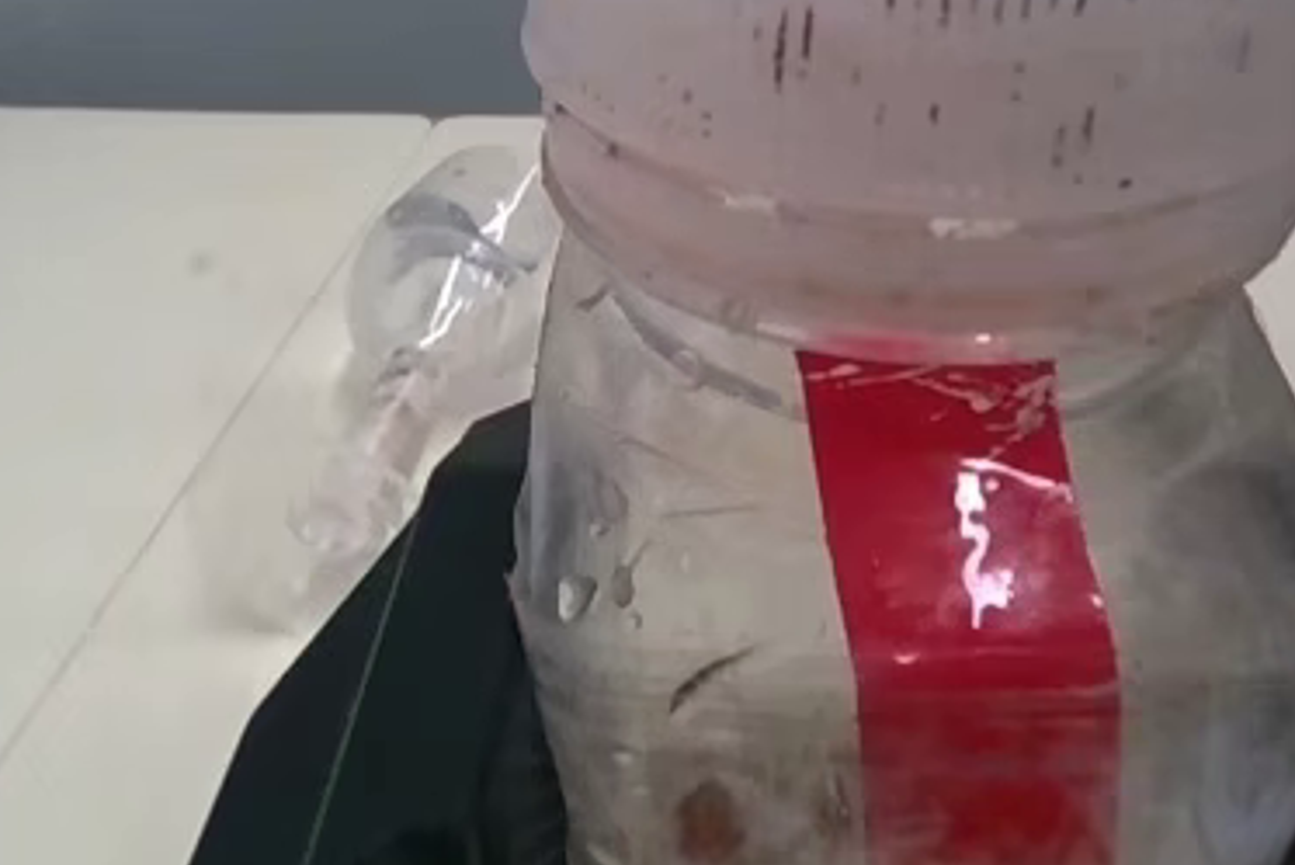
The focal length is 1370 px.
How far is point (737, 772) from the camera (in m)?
0.062
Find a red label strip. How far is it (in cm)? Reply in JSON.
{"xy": [973, 606], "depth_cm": 5.9}
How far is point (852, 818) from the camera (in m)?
0.062
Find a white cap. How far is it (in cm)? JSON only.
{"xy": [928, 102], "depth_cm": 5.5}
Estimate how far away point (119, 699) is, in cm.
33.5
